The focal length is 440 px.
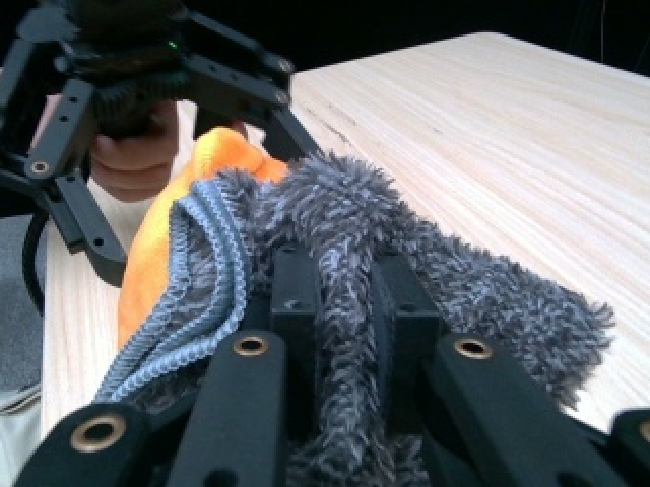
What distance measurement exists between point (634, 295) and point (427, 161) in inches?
7.04

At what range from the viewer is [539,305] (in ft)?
0.317

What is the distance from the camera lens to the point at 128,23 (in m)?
0.186

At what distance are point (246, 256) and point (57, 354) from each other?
206 mm

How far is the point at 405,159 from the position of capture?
1.255 feet

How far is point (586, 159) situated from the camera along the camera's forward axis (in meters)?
0.370

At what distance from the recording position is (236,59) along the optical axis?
21.6cm

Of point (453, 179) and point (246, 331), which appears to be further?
point (453, 179)

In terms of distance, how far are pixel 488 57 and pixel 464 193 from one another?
32.0 centimetres

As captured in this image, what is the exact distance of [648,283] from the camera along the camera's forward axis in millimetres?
262

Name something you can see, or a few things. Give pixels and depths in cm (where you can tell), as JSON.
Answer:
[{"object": "grey cloth", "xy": [370, 252], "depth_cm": 9.1}, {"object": "orange toy", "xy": [161, 222]}]

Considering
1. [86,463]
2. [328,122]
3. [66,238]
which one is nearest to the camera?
[86,463]

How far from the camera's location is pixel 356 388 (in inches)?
3.09

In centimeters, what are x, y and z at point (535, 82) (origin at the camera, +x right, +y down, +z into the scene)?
(22.9, -17.7, 49.9)

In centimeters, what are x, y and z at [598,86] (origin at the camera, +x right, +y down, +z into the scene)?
(28.3, -16.4, 48.0)

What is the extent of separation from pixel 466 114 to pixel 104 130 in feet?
1.152

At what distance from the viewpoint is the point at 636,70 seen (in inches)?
55.77

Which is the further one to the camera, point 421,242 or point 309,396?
point 421,242
